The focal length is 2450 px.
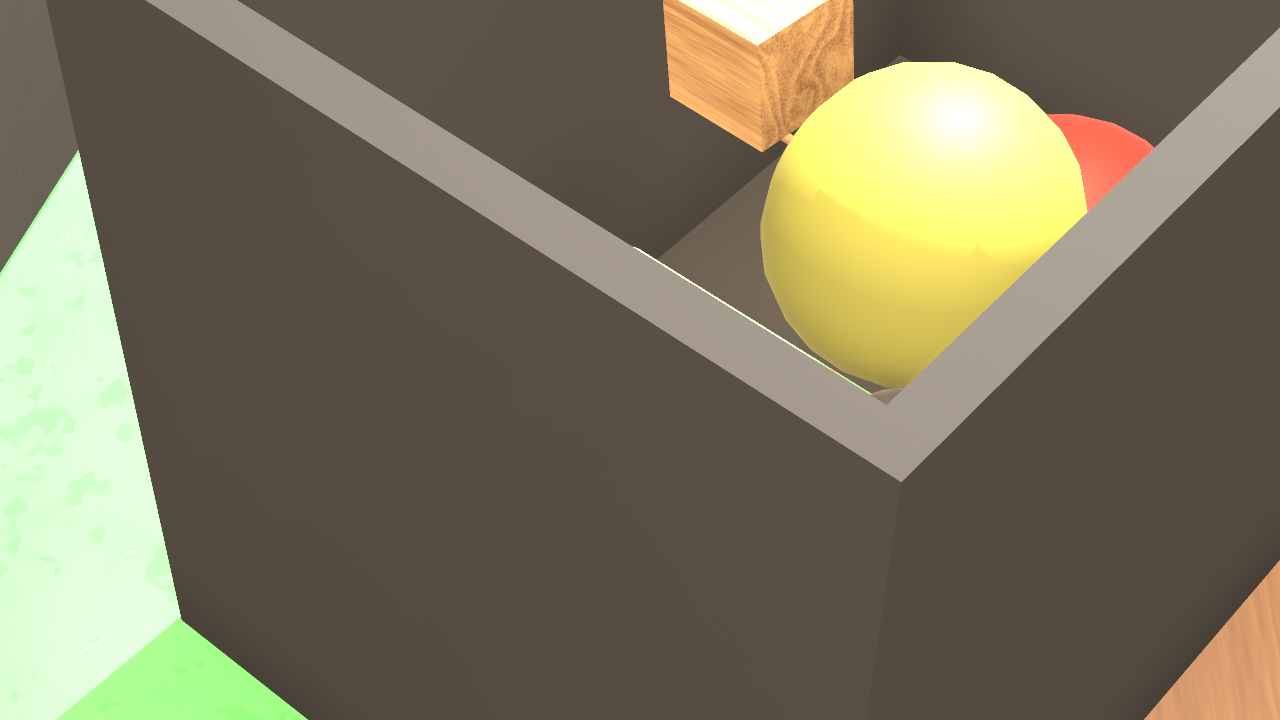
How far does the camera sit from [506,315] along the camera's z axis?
1.374ft

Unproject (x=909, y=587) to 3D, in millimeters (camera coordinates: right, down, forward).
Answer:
(44, 37, 398)

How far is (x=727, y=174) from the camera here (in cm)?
70.7

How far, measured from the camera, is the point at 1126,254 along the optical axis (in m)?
0.40

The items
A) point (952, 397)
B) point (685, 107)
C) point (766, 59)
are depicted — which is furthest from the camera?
point (685, 107)

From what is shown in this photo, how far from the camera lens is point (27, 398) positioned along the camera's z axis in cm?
66.8

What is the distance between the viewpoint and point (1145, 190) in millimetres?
411

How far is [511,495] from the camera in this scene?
45.6 cm

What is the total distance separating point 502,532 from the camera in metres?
0.47

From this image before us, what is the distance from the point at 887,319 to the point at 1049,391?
0.14 meters

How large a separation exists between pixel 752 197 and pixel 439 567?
0.25m

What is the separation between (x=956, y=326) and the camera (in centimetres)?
53.8

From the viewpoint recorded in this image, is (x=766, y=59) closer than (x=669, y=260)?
Yes

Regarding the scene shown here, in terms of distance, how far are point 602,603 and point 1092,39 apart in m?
0.31

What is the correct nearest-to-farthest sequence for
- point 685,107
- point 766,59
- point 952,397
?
point 952,397 → point 766,59 → point 685,107

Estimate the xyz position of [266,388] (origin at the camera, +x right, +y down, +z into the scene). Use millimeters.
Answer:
(-76, 6, 502)

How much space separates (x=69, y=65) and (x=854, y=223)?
6.70 inches

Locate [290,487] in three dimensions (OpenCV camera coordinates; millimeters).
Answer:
(-75, 27, 523)

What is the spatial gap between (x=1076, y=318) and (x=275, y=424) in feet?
0.61

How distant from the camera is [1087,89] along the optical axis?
2.338 ft

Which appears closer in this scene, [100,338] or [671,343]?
[671,343]

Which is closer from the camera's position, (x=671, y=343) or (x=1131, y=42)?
(x=671, y=343)

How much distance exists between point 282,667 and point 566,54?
0.16 metres
